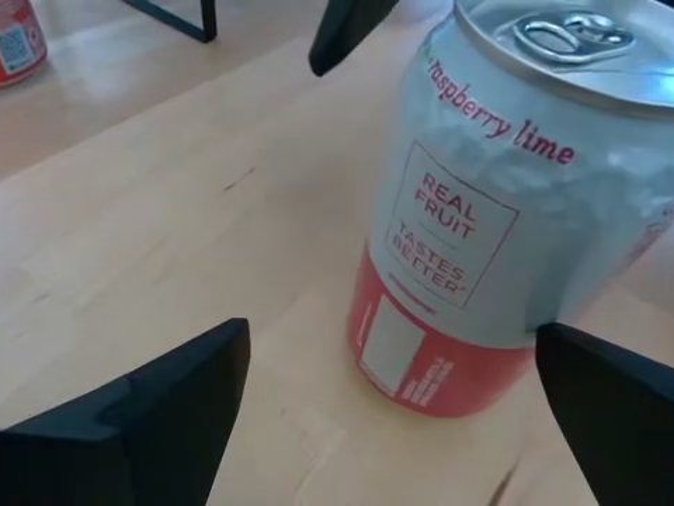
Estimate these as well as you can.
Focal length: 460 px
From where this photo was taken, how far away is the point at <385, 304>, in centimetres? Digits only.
12.2
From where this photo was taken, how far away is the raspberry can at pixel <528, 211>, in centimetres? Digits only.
8.1
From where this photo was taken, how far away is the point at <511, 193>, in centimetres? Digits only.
8.1
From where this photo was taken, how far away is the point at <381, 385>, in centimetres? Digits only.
14.8
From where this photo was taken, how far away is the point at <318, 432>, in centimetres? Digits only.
15.0
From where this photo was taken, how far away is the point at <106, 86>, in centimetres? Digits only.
25.6
